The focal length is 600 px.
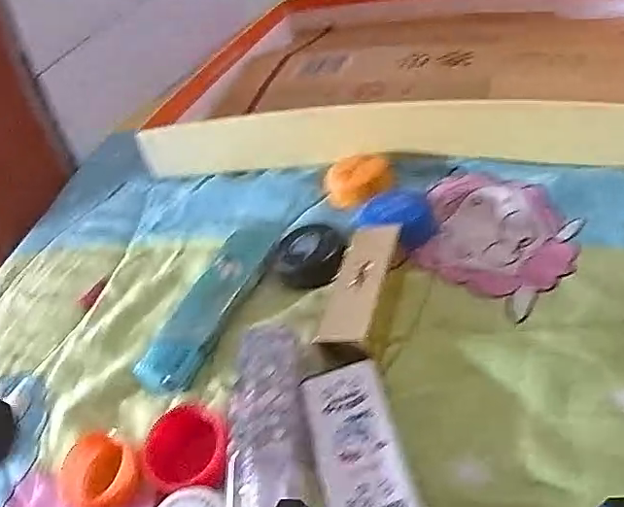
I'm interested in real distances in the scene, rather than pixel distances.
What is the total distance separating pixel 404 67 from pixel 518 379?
25.2 cm

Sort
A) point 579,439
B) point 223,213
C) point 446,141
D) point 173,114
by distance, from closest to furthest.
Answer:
point 579,439 → point 446,141 → point 223,213 → point 173,114

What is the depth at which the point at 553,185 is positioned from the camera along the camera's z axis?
243mm

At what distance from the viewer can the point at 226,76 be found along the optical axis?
1.364 feet

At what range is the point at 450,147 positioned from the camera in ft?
0.904

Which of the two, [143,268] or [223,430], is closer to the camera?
[223,430]

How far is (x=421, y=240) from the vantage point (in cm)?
24.0

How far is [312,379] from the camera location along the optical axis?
0.615ft

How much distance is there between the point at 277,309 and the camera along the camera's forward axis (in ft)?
0.771

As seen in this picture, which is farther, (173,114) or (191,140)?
(173,114)

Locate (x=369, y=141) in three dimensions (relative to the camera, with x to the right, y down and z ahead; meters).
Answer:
(0.027, -0.055, 0.289)

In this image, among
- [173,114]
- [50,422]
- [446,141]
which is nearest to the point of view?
[50,422]

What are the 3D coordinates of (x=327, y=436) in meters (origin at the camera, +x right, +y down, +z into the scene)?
(0.003, 0.053, 0.170)

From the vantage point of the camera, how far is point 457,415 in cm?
17.3

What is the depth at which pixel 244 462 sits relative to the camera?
0.540 ft

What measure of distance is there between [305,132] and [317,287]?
0.095 metres

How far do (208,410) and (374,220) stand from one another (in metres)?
0.102

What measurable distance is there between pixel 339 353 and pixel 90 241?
0.633ft

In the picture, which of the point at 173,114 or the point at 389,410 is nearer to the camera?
the point at 389,410

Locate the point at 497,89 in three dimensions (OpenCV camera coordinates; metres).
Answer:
(0.102, -0.097, 0.324)

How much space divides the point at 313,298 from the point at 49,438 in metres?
0.124

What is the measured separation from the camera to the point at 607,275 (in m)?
0.199

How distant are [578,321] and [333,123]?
155 mm
